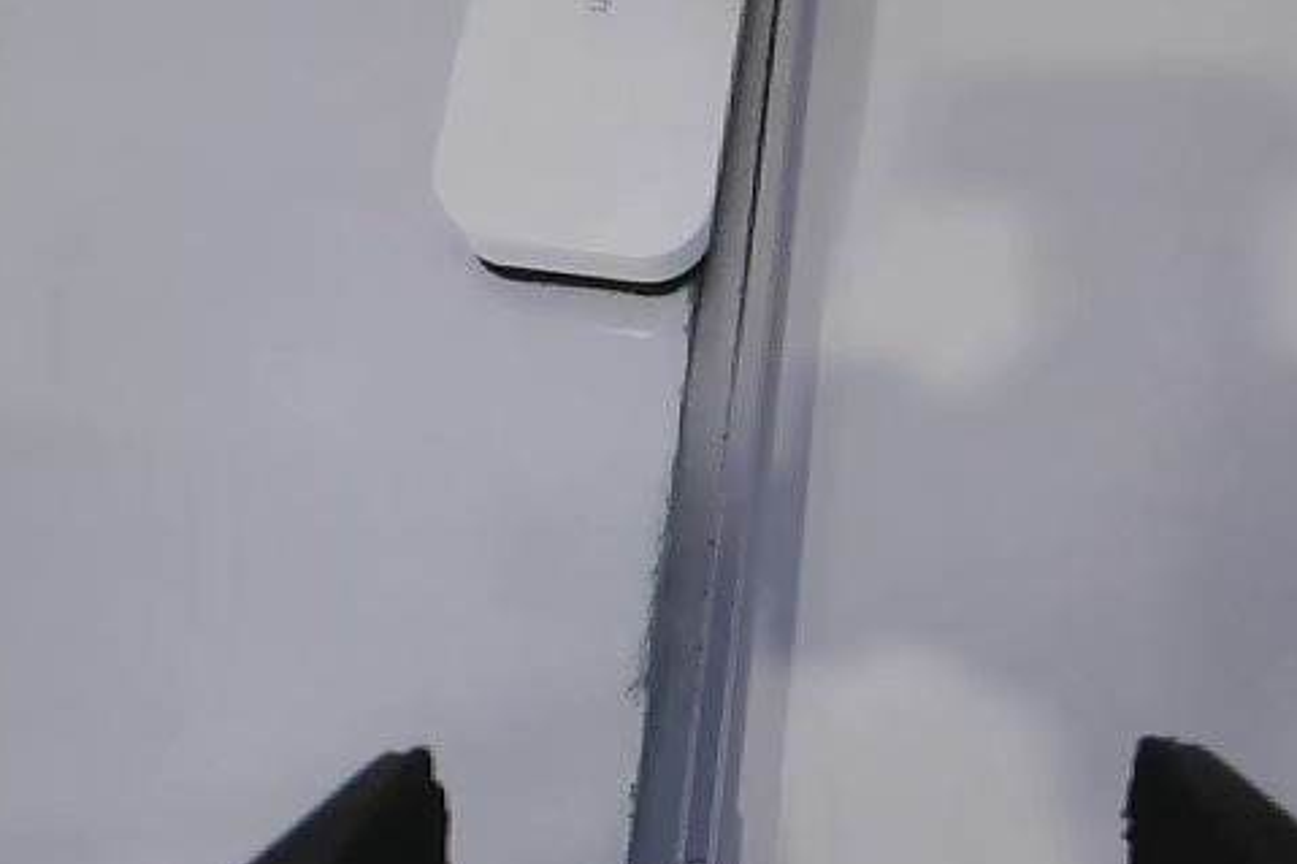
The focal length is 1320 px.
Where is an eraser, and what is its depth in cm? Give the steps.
Position in the image: (597, 101)
Edges: (450, 84), (723, 124)
Size in pixels = √((723 - 450)² + (124 - 84)²) = 276 px
Physical size ≈ 6.4 cm
Depth = focal length × physical size / size in pixels = 1320 × 6.4 / 276 = 30.6 cm
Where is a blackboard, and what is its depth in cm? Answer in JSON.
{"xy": [710, 575], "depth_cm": 28.6}
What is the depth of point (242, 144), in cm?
32.4
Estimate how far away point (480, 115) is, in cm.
30.2
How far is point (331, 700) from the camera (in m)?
0.27
